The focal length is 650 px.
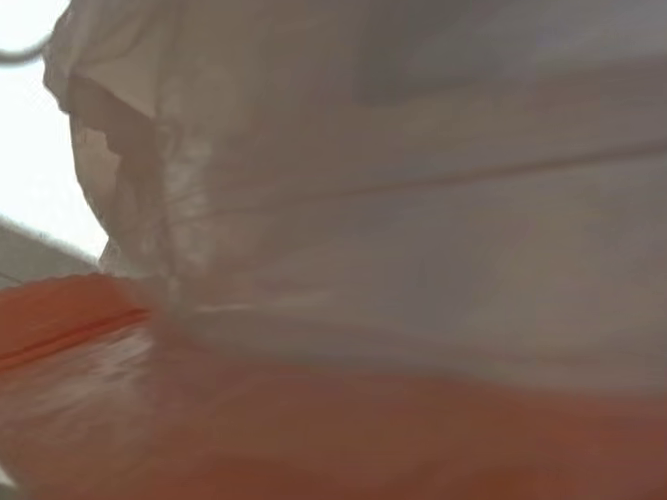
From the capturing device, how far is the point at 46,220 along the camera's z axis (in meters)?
0.360

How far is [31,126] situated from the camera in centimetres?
32.7

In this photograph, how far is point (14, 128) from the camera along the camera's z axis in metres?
0.325

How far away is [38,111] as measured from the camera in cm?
32.5

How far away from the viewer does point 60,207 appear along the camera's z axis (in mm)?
357
